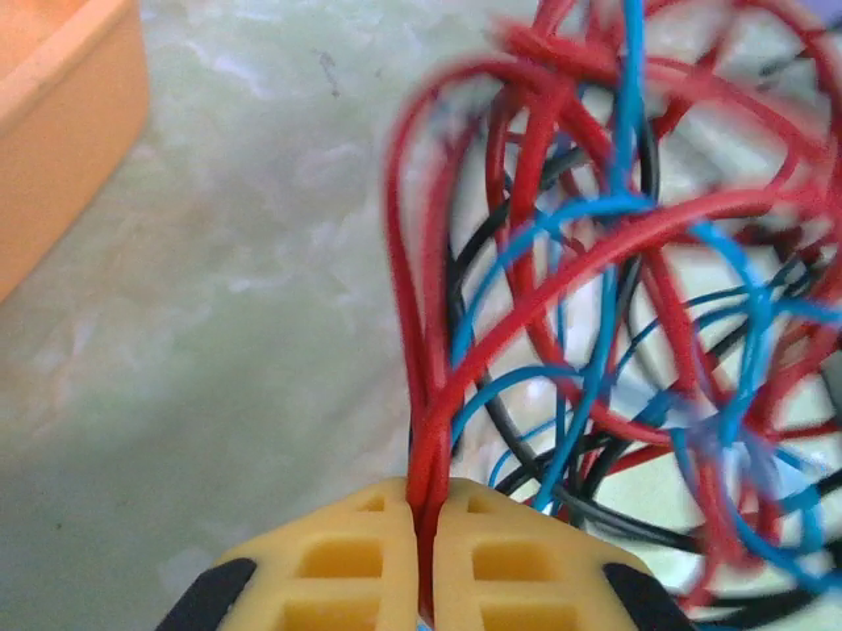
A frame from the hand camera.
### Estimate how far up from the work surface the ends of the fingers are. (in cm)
Roughly 6.9 cm.

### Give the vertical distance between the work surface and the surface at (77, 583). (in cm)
Roughly 0.0 cm.

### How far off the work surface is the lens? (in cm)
Roughly 16.4 cm.

